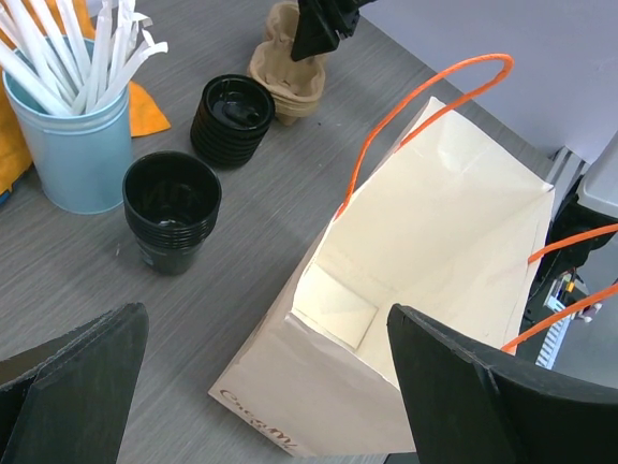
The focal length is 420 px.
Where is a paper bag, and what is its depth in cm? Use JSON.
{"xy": [438, 235], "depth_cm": 38.3}
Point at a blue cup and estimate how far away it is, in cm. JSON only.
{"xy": [83, 156], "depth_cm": 40.7}
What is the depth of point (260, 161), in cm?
59.1
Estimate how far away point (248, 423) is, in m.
0.433
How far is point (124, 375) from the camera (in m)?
0.128
